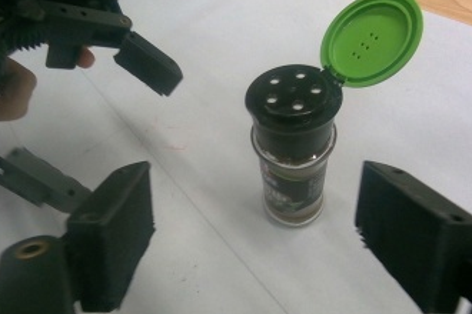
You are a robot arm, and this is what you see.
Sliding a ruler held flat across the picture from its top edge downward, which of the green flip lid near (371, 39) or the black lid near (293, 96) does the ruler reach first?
The green flip lid.

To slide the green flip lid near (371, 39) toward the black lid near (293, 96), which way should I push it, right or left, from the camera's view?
Left.

